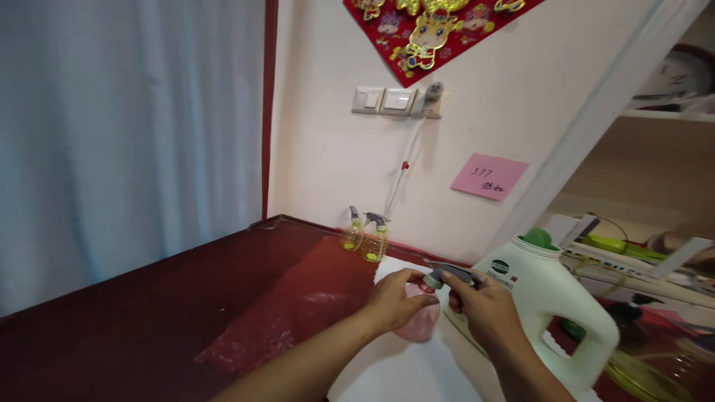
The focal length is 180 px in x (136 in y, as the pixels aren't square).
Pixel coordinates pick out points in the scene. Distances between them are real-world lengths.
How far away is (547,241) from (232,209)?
726 mm

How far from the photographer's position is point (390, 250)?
61.2 centimetres

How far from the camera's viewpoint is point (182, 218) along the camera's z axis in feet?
1.436

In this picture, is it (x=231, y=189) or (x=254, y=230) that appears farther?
(x=254, y=230)

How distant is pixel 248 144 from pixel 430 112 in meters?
0.514

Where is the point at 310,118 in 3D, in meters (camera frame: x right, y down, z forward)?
(-0.137, -0.354, 0.576)

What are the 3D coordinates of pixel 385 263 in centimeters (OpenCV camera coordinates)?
(9.8, 24.3, 51.7)

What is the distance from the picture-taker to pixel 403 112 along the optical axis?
493 mm

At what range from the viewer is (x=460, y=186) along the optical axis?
51.5cm

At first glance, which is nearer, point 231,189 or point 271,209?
point 231,189

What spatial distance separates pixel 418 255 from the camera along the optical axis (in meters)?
0.586

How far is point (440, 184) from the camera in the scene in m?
0.530

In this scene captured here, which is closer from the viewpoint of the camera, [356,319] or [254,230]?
[356,319]

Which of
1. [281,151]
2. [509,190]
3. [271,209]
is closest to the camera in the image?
[509,190]

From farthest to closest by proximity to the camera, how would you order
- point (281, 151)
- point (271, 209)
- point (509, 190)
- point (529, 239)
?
point (271, 209) > point (281, 151) > point (509, 190) > point (529, 239)

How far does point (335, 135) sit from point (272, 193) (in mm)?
406

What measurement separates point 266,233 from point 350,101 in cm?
61.6

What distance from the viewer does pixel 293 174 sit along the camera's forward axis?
0.675 meters

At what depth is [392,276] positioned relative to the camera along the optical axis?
0.978 feet

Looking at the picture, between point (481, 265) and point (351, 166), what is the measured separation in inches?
18.62

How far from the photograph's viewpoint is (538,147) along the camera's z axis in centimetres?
44.3

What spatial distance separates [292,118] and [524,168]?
71.9 cm

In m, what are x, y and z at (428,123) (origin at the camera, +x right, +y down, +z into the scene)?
(0.210, -0.278, 0.481)
